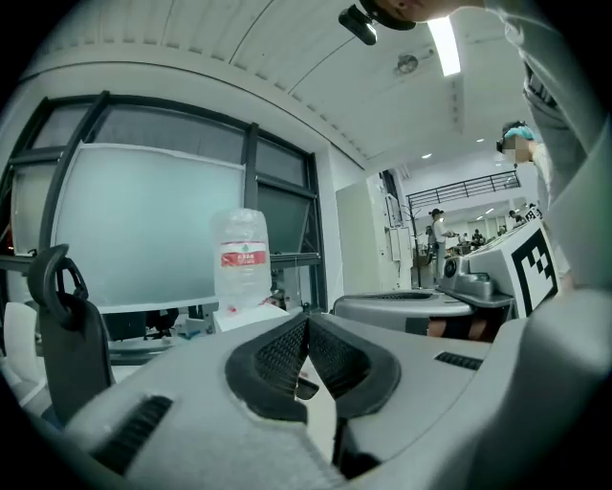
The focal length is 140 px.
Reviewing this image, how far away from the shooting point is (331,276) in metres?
1.69

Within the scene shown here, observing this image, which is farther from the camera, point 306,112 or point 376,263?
point 306,112

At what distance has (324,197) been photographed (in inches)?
71.52

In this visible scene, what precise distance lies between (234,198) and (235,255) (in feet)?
2.90

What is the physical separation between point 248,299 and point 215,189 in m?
1.03

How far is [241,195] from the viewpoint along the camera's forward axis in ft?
4.11

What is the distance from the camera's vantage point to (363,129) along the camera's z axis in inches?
71.92

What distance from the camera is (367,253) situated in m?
1.37

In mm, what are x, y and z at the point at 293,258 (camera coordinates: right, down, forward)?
(-127, 181, 1491)

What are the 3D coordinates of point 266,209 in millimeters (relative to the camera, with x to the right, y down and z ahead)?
(-406, -340, 1457)

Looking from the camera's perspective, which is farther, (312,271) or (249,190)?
(312,271)

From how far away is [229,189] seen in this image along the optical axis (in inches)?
46.84

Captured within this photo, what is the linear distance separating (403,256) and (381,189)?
2.985ft

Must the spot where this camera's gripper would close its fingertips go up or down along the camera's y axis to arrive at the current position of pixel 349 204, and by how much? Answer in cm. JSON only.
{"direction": "up", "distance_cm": 46.9}

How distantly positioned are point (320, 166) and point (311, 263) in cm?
134.7

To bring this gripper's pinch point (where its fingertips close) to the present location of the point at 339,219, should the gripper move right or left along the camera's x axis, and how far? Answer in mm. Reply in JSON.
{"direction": "right", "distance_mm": 394}

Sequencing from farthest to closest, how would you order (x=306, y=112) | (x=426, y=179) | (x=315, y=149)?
(x=426, y=179)
(x=315, y=149)
(x=306, y=112)

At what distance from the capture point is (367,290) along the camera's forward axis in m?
1.34

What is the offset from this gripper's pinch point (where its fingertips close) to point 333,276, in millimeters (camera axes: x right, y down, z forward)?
(324, 357, 1556)

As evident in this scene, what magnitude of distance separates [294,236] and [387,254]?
3.655ft

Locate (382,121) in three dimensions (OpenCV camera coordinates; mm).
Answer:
(1151, -1788, 1611)

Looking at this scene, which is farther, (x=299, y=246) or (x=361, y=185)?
(x=299, y=246)

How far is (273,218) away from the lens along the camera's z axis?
1525mm

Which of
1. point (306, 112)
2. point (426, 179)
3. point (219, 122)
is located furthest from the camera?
point (426, 179)

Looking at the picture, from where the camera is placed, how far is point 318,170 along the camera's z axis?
6.266ft

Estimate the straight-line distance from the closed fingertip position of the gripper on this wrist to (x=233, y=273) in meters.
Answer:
0.53

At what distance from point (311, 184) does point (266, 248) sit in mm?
1579
